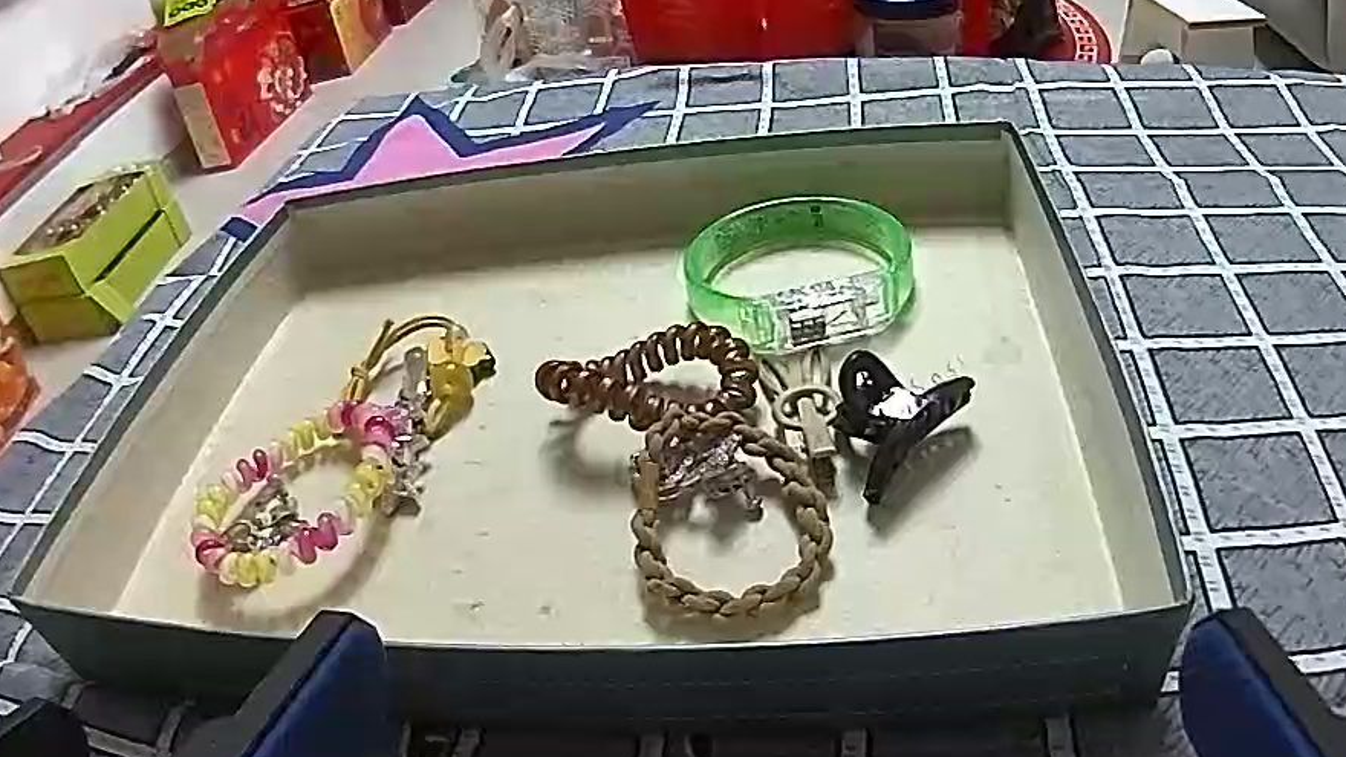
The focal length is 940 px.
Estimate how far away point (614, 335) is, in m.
0.297
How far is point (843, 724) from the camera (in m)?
0.183
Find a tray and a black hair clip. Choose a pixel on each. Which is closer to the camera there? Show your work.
Tray: at (1020, 575), depth ≈ 21.0 cm
Black hair clip: at (884, 409), depth ≈ 23.2 cm
Compare the depths: 21.0 < 23.2
Closer to the camera: tray
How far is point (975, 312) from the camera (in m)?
0.290
